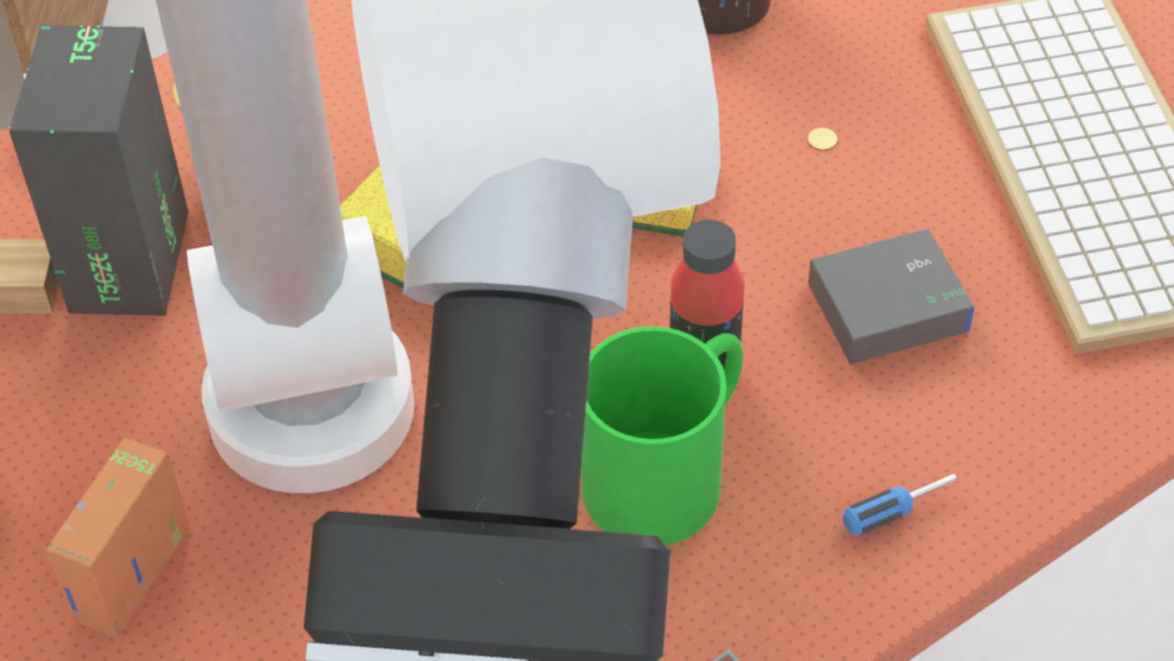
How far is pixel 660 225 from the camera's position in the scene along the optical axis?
1.355m

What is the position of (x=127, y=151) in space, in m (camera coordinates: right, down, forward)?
(-0.266, -0.103, 1.222)

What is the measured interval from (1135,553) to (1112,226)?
0.936 meters

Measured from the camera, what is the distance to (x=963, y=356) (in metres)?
1.295

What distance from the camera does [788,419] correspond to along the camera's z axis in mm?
1267

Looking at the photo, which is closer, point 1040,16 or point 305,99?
point 305,99

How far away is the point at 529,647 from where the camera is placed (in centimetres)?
64.3

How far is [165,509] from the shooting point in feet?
3.893

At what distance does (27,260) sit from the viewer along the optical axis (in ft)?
4.338

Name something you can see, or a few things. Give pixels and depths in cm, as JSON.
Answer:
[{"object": "mug", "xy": [657, 404], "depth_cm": 123.5}]

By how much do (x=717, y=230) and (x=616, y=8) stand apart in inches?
21.47

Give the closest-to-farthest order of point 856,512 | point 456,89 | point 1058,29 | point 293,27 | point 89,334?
point 456,89, point 293,27, point 856,512, point 89,334, point 1058,29

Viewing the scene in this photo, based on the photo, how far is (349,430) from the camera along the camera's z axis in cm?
122.4

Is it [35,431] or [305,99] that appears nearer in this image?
[305,99]

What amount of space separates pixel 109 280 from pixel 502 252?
2.300ft

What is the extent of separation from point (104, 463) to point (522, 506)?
660 millimetres

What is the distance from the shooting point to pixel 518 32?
25.62 inches

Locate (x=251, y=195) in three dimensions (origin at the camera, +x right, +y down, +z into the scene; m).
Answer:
(-0.172, -0.069, 1.080)
